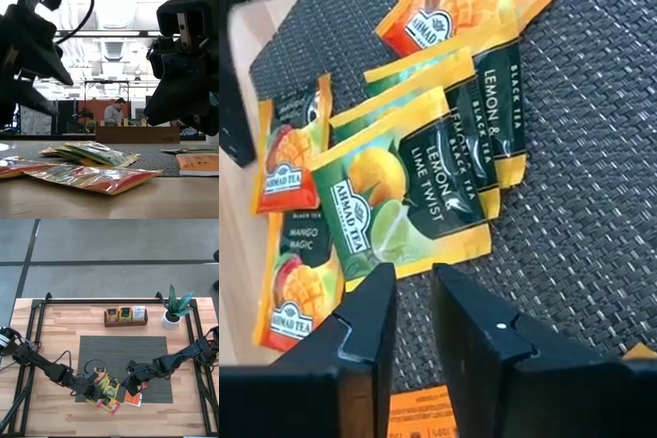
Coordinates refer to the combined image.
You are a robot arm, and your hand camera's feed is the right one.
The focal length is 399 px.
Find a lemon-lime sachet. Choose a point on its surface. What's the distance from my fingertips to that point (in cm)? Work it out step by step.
Where the fingertips would meet: at (419, 284), depth ≈ 10.9 cm
Lemon-lime sachet: at (391, 195), depth ≈ 16.4 cm
Forward = object depth − fingertip depth = 16.4 − 10.9 = 5.5 cm
Right of the fingertips ≈ -0.6 cm
Down from the fingertips ≈ -2.7 cm
Distance = √(forward² + right² + down²) = √(5.5² + (-0.6)² + (-2.7)²) = 6.2 cm
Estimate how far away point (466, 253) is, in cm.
14.8
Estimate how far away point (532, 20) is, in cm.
15.0
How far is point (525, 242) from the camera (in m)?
0.137
